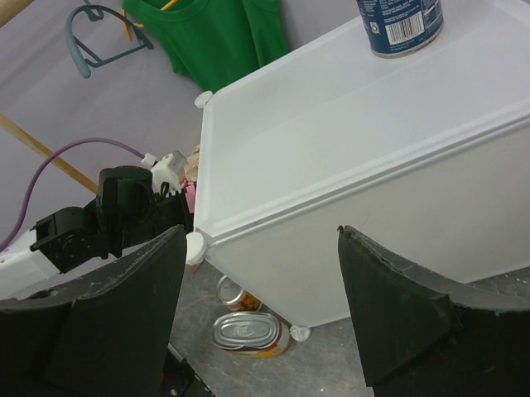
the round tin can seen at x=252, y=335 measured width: 3.0 inches
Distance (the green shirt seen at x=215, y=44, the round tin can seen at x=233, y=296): 22.3 inches
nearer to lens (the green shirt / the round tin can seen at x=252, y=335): the round tin can
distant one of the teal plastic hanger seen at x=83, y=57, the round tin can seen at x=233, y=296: the round tin can
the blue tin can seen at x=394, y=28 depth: 14.0 inches
